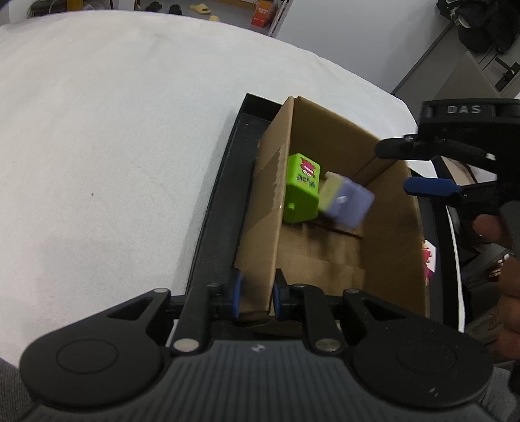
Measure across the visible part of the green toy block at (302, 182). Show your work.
Actual size ≈ 6.2 cm
Opposite edges: (299, 221), (305, 156)
Size in the image = √((305 − 299)² + (221 − 156)²) = 65 px
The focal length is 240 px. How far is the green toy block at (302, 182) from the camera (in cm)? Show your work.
Depth = focal length × actual size / size in the image = 240 × 6.2 / 65 = 22.9 cm
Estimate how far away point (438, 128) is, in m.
0.10
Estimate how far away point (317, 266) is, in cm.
22.5
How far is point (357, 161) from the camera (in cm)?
25.0
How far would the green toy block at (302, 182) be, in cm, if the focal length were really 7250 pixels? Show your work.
Depth = focal length × actual size / size in the image = 7250 × 6.2 / 65 = 691.5 cm
